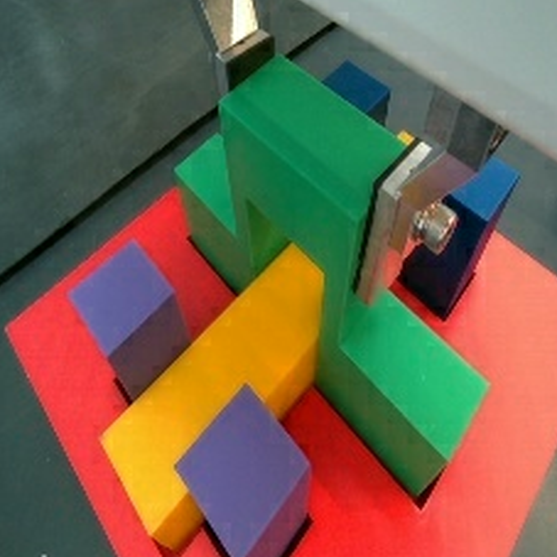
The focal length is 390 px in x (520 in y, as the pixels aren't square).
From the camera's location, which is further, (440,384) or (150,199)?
(150,199)

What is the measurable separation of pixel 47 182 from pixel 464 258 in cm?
29.7

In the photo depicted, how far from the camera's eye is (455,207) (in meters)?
0.165

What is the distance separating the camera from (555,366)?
0.605 feet

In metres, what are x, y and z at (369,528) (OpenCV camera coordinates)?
(0.037, 0.077, 0.154)

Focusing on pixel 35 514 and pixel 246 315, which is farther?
pixel 35 514

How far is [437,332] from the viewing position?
19.6 centimetres

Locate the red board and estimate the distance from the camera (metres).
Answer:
[501,477], 0.162 metres

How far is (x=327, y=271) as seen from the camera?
5.20 inches

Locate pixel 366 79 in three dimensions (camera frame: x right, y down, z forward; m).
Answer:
(0.047, -0.079, 0.204)

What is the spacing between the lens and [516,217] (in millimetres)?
302

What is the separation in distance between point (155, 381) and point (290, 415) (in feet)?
0.204

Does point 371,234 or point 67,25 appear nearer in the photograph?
point 371,234

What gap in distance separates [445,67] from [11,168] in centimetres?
32.2

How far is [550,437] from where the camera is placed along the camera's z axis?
16.9 cm

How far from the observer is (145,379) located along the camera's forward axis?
0.154 m

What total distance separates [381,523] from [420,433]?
0.129 feet

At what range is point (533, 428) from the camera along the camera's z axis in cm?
17.1

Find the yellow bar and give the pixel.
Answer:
(224,391)
